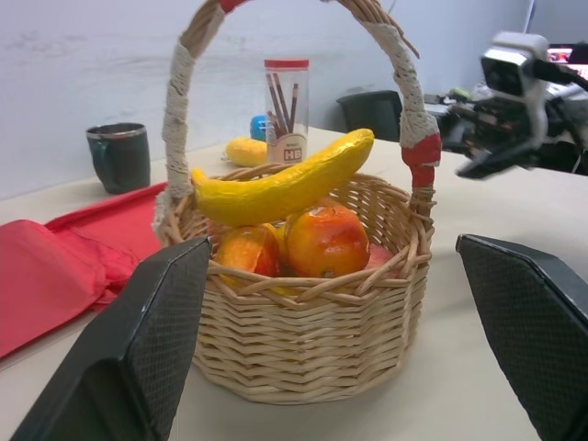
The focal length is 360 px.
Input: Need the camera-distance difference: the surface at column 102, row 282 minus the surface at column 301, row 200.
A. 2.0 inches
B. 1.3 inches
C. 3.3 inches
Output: C. 3.3 inches
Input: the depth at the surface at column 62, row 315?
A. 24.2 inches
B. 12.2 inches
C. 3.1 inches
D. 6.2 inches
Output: B. 12.2 inches
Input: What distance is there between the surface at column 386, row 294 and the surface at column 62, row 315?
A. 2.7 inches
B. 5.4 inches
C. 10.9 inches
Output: C. 10.9 inches
